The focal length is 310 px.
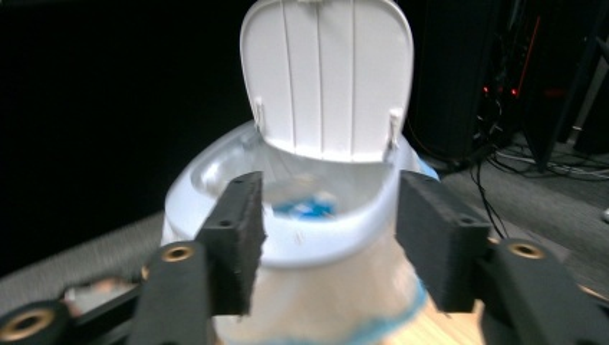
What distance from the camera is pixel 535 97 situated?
1.704 meters

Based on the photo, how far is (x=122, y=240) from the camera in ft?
4.566

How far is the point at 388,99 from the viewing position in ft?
0.890

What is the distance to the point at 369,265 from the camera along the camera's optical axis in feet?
0.666

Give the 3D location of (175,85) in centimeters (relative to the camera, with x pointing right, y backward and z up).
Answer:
(-50.0, -121.6, 33.9)

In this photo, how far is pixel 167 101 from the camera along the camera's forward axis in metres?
1.226

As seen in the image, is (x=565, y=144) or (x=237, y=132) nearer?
(x=237, y=132)

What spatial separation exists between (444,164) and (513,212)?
0.432 meters

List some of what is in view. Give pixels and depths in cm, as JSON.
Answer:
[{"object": "packet", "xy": [306, 209], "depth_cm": 32.8}]

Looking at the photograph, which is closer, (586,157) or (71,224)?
(71,224)

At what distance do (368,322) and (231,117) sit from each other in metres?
1.297

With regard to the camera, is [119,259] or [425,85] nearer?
[119,259]

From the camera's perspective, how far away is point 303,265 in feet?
0.608

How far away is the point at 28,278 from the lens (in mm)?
1238

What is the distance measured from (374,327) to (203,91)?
1.234 meters

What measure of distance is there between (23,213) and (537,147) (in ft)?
7.367

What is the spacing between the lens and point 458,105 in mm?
1553

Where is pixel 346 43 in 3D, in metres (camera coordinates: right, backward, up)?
(0.037, -0.268, 0.111)
